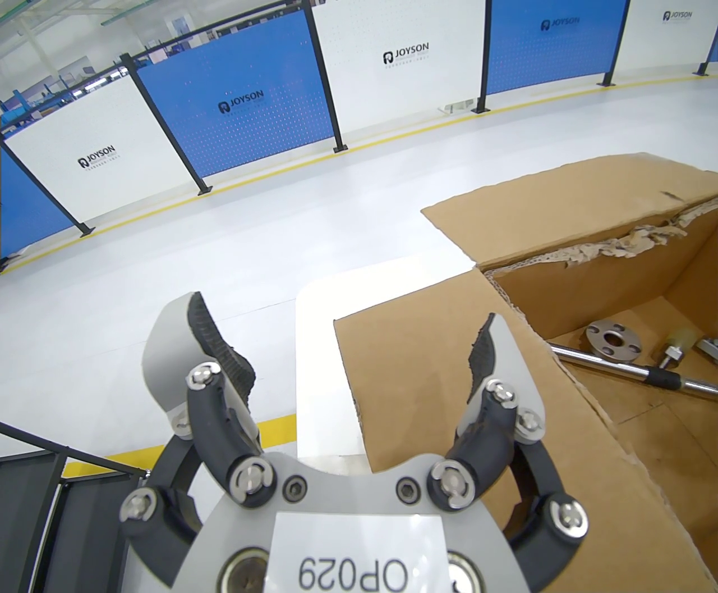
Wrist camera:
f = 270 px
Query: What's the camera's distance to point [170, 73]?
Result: Looks like 191.9 centimeters.
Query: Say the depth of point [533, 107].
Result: Its depth is about 237.5 centimeters.
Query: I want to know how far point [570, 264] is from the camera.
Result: 21.7 centimeters or so.
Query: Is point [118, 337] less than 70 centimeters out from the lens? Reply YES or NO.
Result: NO.
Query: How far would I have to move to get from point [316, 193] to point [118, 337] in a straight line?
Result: I'd say 159.0 centimeters.
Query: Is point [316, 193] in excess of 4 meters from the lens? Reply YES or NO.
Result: NO.
